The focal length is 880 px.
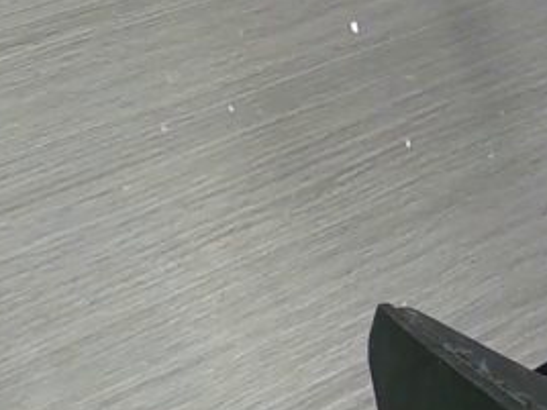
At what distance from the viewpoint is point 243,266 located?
15.61 inches

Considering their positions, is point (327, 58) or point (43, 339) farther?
point (327, 58)

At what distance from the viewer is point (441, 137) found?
45.6cm

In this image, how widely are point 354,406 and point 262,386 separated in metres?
0.048

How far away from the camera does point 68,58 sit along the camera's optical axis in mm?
369

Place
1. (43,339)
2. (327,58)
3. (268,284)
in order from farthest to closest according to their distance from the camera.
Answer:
(327,58) > (268,284) > (43,339)

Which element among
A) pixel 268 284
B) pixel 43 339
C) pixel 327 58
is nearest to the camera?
pixel 43 339

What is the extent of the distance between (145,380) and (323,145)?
0.138 meters

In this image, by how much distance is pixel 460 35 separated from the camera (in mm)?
469

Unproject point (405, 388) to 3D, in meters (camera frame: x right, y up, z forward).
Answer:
(0.019, -0.027, 0.136)

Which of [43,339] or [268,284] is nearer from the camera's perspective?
[43,339]

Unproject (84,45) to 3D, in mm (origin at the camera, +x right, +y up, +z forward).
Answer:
(-82, 69, 373)

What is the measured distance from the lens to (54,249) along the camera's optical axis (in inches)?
14.03

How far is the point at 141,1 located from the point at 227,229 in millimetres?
109

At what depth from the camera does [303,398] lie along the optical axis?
40.3 cm

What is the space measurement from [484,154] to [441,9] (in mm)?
76

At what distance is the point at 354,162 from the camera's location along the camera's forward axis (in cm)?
43.0

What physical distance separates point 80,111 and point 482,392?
0.288m

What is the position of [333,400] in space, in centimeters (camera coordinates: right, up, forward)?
(2.6, -8.9, 41.0)

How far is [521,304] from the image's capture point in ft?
1.532

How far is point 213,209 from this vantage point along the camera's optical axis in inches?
15.47

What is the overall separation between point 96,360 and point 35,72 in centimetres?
12.3
